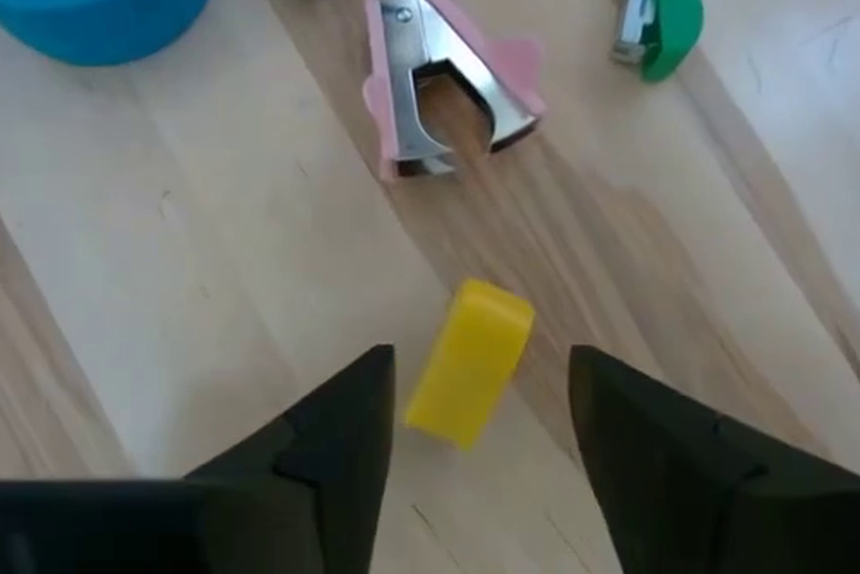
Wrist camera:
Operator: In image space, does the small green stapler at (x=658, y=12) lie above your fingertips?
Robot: yes
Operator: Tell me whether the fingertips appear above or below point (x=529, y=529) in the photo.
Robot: above
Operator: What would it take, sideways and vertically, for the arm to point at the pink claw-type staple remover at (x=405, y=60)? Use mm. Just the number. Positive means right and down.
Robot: (-18, -58)
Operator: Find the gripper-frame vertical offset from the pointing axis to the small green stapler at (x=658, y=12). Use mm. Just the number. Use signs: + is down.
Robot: -70
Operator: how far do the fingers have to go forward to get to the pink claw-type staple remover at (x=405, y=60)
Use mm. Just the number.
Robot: 55
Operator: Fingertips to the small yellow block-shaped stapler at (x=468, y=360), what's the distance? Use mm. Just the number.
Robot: 16
